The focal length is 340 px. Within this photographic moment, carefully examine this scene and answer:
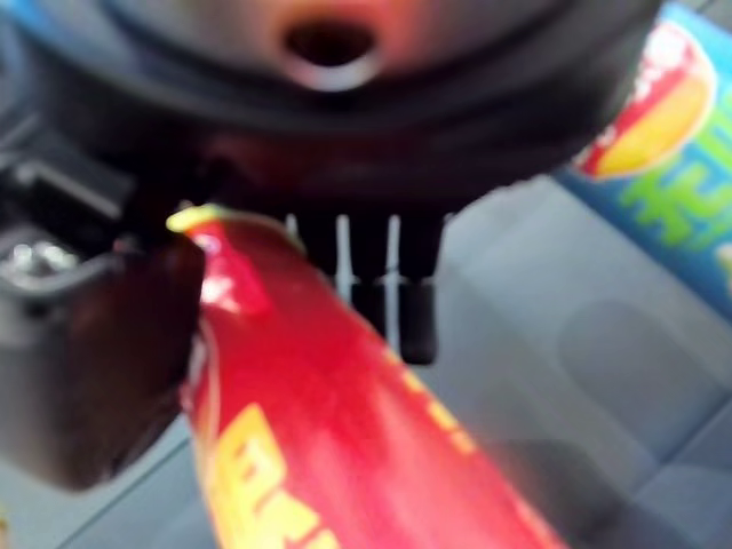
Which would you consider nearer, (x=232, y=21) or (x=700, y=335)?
(x=232, y=21)

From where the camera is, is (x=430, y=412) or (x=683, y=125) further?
(x=683, y=125)

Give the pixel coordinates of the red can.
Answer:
(342,458)

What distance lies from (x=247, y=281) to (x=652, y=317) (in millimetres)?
242

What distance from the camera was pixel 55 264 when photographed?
2.07 inches

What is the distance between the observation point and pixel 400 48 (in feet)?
0.153

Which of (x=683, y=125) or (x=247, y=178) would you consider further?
(x=683, y=125)

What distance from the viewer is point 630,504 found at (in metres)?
0.185

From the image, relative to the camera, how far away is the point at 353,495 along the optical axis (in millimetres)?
54

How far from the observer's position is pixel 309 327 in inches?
3.01

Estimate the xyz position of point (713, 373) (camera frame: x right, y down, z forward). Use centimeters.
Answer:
(20.2, 5.1, 19.9)

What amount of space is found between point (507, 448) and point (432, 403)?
0.166 meters

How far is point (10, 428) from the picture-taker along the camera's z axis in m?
0.061

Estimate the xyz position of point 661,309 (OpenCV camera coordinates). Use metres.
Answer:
(0.182, 0.014, 0.212)

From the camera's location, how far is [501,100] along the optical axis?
0.051 metres

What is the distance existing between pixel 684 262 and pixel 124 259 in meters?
0.160

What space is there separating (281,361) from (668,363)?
0.239 metres

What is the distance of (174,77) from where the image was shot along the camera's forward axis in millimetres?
45
